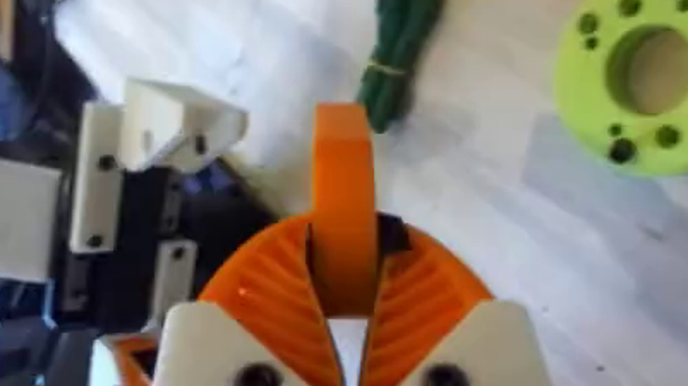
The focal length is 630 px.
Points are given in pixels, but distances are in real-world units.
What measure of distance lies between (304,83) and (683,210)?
11.69 inches

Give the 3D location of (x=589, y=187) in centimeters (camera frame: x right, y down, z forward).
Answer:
(12.7, -0.3, 32.6)

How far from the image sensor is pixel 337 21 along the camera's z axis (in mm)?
471

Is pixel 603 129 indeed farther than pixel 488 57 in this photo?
No

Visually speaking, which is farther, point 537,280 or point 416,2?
point 416,2

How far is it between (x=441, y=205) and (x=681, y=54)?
16.0 cm

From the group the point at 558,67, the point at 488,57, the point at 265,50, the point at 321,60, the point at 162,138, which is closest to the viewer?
the point at 162,138

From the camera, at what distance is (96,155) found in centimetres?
31.0

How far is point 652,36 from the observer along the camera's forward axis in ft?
0.980

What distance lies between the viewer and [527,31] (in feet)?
1.158

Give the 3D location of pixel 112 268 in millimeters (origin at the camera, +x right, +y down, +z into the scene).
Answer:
(-122, 40, 328)

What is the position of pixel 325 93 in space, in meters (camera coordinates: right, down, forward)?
(-0.015, -0.076, 0.483)

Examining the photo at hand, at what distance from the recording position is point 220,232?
1.658 ft

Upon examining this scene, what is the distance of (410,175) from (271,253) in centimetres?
24.7

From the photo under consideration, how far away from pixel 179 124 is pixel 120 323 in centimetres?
12.9

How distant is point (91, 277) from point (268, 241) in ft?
0.600

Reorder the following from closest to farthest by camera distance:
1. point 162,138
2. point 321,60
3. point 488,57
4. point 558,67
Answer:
point 162,138
point 558,67
point 488,57
point 321,60

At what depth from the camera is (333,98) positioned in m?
0.476

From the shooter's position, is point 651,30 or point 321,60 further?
point 321,60

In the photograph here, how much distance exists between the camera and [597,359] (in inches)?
12.69

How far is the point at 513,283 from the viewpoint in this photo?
360 millimetres

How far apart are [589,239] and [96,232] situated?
0.827ft

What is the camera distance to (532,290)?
13.82 inches
